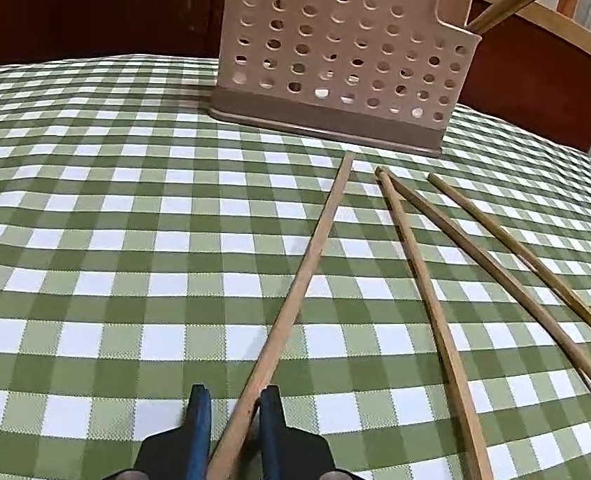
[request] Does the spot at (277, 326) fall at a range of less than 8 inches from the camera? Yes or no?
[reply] yes
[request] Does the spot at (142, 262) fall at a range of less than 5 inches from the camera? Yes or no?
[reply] no
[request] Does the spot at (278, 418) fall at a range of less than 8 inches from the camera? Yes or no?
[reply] yes
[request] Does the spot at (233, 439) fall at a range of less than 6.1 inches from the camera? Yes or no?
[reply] yes
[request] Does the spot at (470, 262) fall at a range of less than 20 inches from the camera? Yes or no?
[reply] yes
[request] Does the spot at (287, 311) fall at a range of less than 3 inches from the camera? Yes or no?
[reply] no
